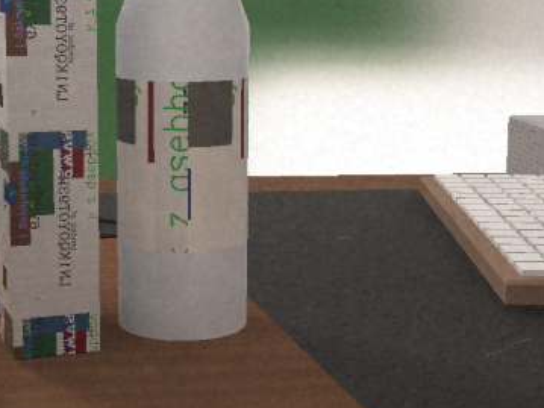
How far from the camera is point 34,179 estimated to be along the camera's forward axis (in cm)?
46.8

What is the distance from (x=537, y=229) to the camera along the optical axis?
2.226 ft

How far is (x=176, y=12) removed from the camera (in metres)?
0.486

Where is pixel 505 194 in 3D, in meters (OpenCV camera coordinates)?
(0.155, -0.006, 0.783)

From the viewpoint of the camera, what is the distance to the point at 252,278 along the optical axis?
0.624m

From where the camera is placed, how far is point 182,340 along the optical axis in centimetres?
51.2

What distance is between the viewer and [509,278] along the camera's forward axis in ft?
1.903

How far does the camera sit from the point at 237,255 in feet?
1.704

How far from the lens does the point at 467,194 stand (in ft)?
2.561

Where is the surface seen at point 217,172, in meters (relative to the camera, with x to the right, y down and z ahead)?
(-0.024, -0.014, 0.502)

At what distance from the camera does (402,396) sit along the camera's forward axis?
0.455 metres

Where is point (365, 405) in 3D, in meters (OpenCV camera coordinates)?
(0.035, 0.076, 0.444)
